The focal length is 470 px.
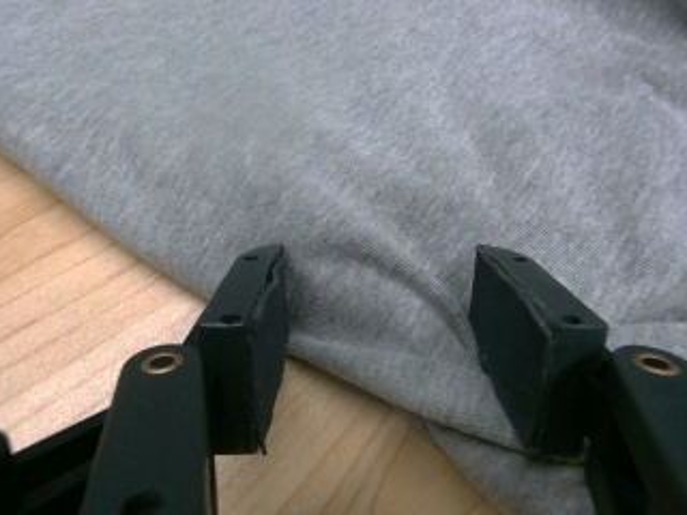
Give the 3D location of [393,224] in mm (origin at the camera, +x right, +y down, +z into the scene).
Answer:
(11, -7, 102)

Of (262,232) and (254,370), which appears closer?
(254,370)

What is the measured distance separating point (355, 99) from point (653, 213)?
7.8 cm

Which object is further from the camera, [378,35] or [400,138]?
[378,35]

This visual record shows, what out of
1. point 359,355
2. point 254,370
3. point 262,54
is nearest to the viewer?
point 254,370

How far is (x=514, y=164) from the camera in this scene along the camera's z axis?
0.376ft

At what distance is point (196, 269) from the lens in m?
0.098

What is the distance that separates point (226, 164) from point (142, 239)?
0.025 meters

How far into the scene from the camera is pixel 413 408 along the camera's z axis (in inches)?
3.47

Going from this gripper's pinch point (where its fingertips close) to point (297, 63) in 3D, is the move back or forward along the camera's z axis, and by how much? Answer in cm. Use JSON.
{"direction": "forward", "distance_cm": 2.0}

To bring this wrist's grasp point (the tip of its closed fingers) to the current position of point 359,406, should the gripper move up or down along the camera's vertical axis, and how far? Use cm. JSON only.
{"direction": "down", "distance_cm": 2.4}

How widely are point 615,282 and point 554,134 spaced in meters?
0.043

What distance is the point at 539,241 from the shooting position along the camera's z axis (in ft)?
0.340

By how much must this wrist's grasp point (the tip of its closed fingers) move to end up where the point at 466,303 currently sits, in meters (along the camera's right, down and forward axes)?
(0.018, 0.002, -0.017)

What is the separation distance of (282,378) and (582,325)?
0.056 m

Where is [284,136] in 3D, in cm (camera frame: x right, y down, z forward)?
(-1.4, -2.9, 11.3)

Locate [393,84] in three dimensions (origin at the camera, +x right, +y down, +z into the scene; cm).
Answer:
(1.4, -4.8, 13.0)

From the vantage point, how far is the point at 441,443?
0.291 feet

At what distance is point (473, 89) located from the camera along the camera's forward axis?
0.429ft

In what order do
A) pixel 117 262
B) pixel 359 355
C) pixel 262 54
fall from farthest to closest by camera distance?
pixel 262 54 > pixel 117 262 > pixel 359 355

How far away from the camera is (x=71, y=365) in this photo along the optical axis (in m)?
0.103

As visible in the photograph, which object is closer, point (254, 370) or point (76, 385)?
point (254, 370)

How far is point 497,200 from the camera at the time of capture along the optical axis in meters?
0.108

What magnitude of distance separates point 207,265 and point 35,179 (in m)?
0.058

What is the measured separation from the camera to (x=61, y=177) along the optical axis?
0.356 ft

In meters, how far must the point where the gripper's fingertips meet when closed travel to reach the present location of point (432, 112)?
0.050
